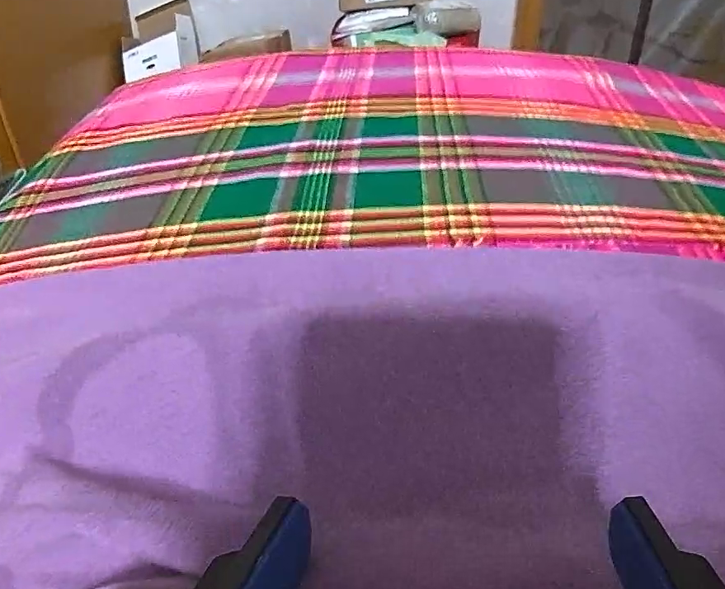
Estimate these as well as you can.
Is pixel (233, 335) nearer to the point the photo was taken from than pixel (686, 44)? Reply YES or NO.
YES
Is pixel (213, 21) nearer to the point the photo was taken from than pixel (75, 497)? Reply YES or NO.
NO
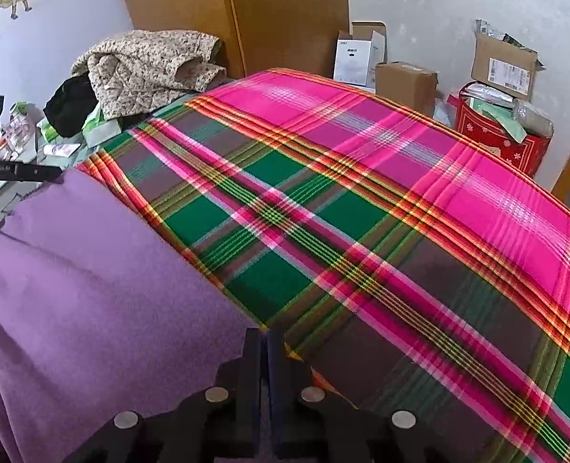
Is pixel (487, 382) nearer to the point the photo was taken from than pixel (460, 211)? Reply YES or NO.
YES
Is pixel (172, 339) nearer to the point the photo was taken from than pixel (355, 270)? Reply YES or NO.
YES
